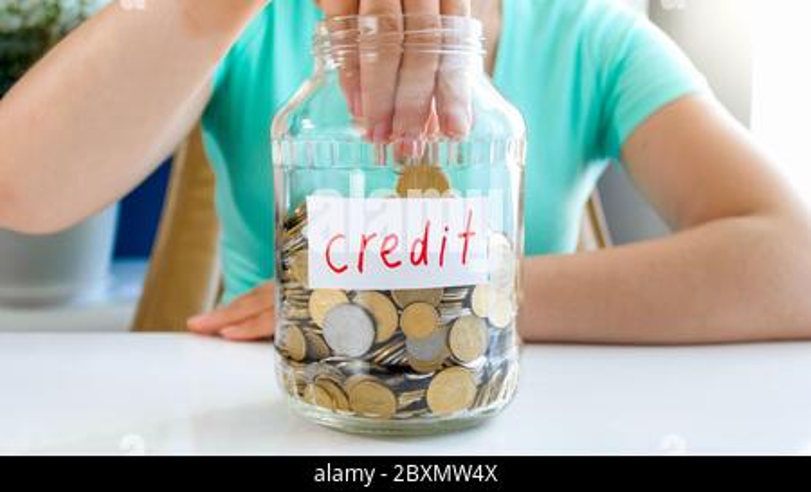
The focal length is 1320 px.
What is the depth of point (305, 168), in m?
0.67
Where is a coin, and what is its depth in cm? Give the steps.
Pixel: (422, 179)
Edge pixels: (397, 181), (447, 179)
Span in the image = sqrt((447 - 397)**2 + (181 - 179)**2) = 50 px
Real span ~ 2.4 cm
Distance = focal length * real span / span in the image = 1320 * 2.4 / 50 = 63.4 cm
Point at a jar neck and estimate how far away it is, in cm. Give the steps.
Pixel: (400, 40)
Edge pixels: (314, 40), (482, 40)
Span in the image = 482 - 314 = 168 px
Real span ~ 8.0 cm
Distance = focal length * real span / span in the image = 1320 * 8.0 / 168 = 62.9 cm
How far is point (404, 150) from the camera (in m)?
0.64
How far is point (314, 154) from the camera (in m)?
0.67
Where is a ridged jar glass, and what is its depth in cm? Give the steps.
Pixel: (399, 229)
Edge pixels: (399, 17), (399, 431)
Span in the image = 431 - 17 = 414 px
Real span ~ 19.7 cm
Distance = focal length * real span / span in the image = 1320 * 19.7 / 414 = 62.8 cm
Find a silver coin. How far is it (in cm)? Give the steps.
Pixel: (348, 330)
Edge pixels: (332, 309), (364, 352)
Span in the image = sqrt((364 - 332)**2 + (352 - 309)**2) = 54 px
Real span ~ 2.5 cm
Distance = focal length * real span / span in the image = 1320 * 2.5 / 54 = 61.1 cm
